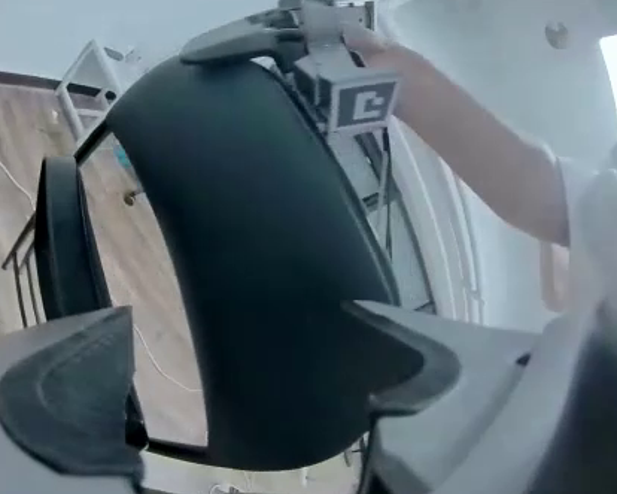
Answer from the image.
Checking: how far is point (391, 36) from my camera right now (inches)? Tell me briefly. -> I'd say 47 in.
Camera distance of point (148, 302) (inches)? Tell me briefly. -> Close to 39 in.
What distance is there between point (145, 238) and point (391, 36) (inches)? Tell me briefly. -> I'd say 85 in.
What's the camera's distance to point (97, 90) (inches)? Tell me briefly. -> About 32 in from the camera.
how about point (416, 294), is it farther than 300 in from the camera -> No
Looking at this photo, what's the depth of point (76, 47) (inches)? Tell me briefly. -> 17 in.
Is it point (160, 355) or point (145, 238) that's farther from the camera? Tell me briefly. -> It would be point (145, 238).
